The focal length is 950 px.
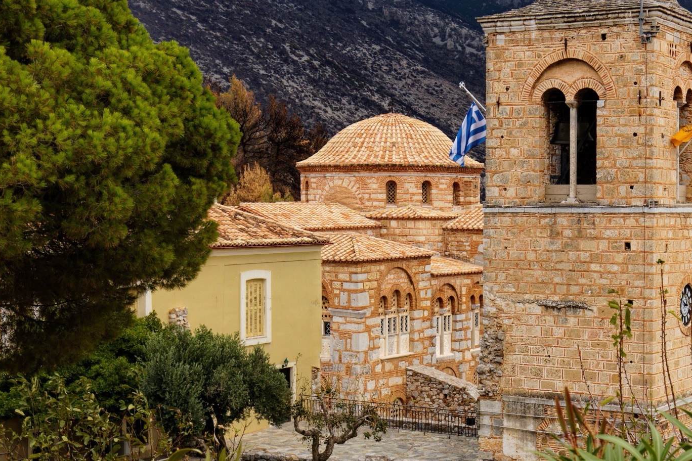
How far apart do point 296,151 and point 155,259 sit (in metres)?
37.4

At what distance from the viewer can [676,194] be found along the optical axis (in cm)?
1550

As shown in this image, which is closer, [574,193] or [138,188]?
[138,188]

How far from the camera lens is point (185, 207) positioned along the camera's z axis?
11.1 metres

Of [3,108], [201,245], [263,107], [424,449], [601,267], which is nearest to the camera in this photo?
[3,108]

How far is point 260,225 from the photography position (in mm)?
23625

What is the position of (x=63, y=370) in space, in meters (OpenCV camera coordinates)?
(-3.96, 1.95, 14.52)

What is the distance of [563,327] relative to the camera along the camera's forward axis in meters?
15.3

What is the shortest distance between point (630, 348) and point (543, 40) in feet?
17.3

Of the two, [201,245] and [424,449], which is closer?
[201,245]

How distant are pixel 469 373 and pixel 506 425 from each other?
1374cm

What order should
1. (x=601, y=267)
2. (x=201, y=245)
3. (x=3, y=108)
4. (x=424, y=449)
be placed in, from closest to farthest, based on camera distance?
(x=3, y=108), (x=201, y=245), (x=601, y=267), (x=424, y=449)

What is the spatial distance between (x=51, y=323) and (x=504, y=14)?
8890mm

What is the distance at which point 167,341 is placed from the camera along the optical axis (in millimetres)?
18502

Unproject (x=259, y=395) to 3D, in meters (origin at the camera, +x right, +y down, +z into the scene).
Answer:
(-1.58, 3.09, 18.83)

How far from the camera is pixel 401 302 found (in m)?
26.7

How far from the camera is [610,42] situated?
14999 millimetres

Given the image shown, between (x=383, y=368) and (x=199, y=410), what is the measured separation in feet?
30.9

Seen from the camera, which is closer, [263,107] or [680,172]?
[680,172]

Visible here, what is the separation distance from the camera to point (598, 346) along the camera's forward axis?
49.4ft

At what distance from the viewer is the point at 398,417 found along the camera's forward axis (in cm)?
2330

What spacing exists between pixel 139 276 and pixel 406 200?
66.5ft

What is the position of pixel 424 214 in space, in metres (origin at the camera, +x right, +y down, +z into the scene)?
(2.52, -0.51, 30.31)
